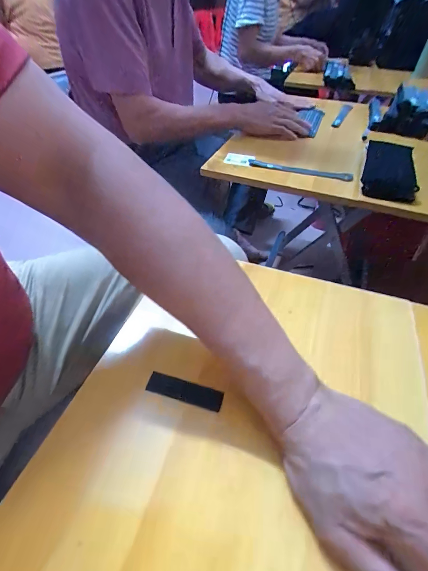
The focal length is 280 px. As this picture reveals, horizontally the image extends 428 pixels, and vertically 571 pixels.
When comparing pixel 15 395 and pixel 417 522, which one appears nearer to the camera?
pixel 417 522

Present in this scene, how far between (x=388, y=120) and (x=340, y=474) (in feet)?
2.719

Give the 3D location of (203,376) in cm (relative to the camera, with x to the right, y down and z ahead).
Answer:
(-1.0, 8.6, 26.7)

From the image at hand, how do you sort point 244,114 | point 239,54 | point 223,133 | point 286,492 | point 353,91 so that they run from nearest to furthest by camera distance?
1. point 286,492
2. point 244,114
3. point 223,133
4. point 353,91
5. point 239,54

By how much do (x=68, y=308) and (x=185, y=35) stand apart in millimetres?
719

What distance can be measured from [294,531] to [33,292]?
0.396 meters

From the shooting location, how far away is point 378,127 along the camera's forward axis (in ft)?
2.359

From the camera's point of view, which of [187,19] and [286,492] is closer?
[286,492]

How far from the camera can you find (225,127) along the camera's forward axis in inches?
27.97

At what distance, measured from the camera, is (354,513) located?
0.168m

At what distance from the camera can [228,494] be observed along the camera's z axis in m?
0.209

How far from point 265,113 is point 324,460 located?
2.354 feet

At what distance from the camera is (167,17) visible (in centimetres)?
64.9

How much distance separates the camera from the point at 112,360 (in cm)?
27.3

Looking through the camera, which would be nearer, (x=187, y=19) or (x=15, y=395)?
(x=15, y=395)

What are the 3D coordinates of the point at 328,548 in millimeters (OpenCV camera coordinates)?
(73, 167, 180)

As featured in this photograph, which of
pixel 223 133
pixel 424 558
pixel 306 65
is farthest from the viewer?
pixel 306 65

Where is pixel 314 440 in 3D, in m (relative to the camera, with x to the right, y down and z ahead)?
(0.069, 0.107, 0.195)

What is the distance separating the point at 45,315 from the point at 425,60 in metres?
1.591

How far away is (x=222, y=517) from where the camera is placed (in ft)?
0.656

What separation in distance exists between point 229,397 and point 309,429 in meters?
0.077

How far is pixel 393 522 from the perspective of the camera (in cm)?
15.8

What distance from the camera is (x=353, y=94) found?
1039mm
